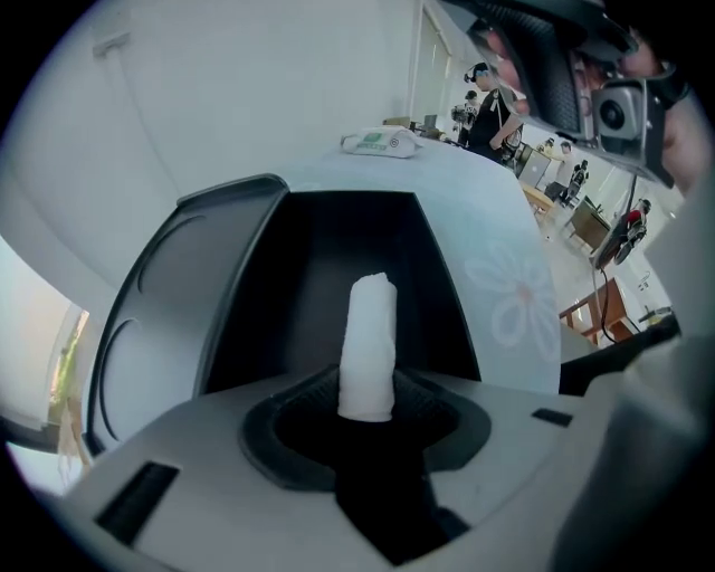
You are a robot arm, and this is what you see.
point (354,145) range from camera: 322 millimetres
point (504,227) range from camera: 211 millimetres
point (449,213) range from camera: 217 millimetres
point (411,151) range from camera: 317 millimetres
